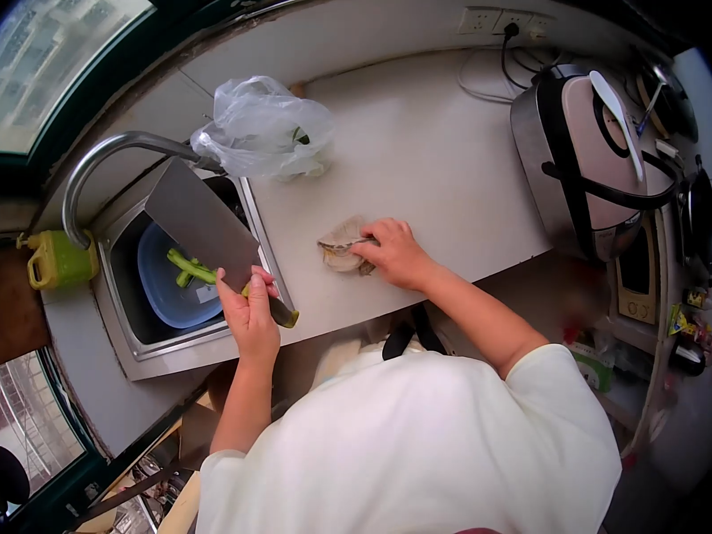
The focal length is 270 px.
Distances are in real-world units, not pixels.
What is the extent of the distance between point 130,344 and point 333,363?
0.57 metres

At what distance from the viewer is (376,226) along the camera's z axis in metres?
0.44

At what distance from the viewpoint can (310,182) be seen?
19.51 inches

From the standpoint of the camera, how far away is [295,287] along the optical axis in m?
0.51

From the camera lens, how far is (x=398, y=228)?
43.5cm

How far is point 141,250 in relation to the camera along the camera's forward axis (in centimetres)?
60.0

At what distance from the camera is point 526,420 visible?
17.6 centimetres

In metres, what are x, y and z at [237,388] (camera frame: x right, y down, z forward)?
(-0.147, 0.153, 0.296)

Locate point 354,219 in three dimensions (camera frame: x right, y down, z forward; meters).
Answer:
(-0.003, -0.082, 0.471)

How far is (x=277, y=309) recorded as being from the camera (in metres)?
0.36

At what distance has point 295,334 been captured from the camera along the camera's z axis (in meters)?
0.52

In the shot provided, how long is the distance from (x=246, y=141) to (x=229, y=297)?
0.831 feet

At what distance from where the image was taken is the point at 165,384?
0.69 m

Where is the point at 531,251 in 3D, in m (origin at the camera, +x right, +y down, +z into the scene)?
(0.360, -0.033, 0.478)
